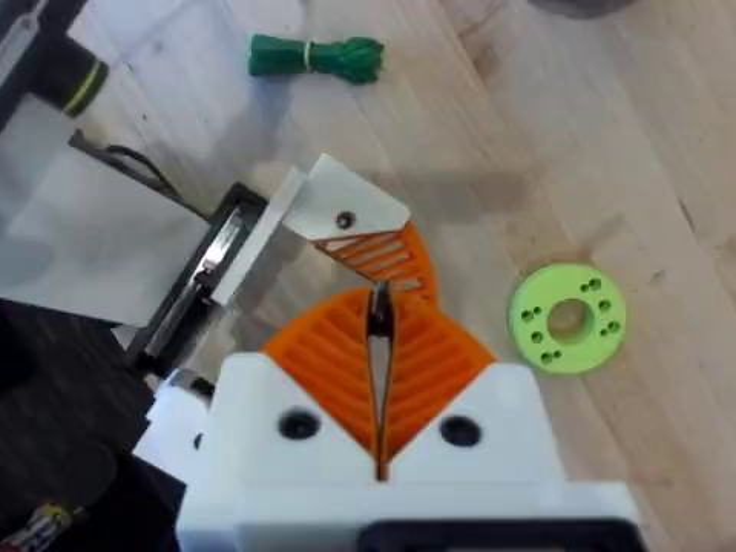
Which sits further from the lens, the spot at <560, 134> or the spot at <183, 454>? Format: JSON Answer: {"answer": "spot at <560, 134>"}
The holder at pixel <216, 264> or the spot at <584, 88>, farther from camera? Format: JSON Answer: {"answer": "spot at <584, 88>"}
Estimate, in the real 3D scene, the distance from the spot at <560, 134> to the holder at pixel <216, 264>. In millimeters, please. Format: JSON Answer: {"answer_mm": 302}
